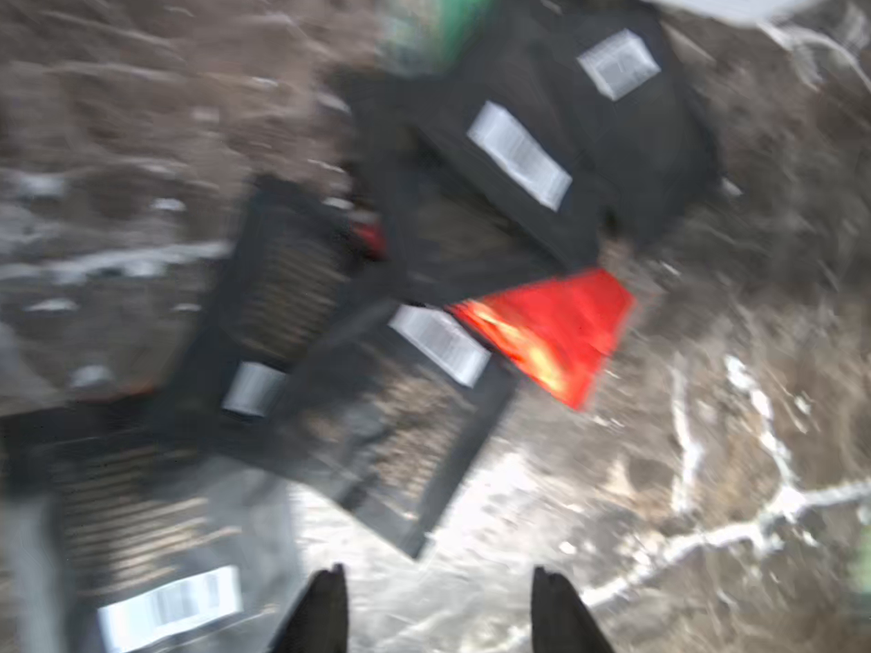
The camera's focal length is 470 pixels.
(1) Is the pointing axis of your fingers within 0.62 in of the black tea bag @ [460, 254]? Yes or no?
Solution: No
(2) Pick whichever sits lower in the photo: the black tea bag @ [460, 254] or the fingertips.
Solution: The fingertips
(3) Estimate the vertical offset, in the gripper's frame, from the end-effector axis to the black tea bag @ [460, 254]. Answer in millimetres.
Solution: Up: 39 mm
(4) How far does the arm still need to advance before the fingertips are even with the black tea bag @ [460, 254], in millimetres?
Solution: ~89 mm
